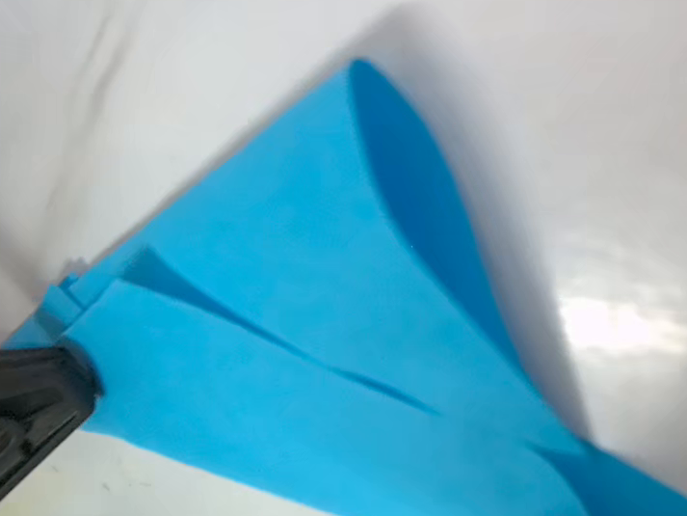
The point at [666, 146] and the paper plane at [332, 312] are 0.05 m apart.
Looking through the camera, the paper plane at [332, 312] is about 0.09 m away.
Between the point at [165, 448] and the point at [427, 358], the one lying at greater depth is the point at [165, 448].
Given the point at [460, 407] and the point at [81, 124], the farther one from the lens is the point at [81, 124].
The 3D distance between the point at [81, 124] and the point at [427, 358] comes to 0.08 m.
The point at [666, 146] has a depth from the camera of 0.06 m.
